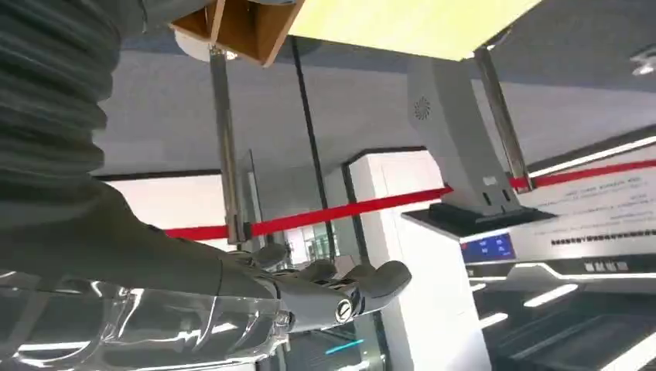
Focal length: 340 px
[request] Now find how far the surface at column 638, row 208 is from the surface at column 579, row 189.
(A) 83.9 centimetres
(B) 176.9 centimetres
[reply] (A)
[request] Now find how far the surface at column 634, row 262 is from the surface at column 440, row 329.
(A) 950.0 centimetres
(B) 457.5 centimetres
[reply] (B)
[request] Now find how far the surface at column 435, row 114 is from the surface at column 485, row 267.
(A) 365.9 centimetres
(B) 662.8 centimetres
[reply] (B)
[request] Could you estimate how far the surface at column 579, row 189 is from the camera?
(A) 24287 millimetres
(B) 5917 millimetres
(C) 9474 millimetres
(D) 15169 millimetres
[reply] (B)
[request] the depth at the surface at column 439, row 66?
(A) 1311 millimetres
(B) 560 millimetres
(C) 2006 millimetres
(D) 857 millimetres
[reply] (A)
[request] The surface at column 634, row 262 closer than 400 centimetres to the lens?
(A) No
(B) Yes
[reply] (A)
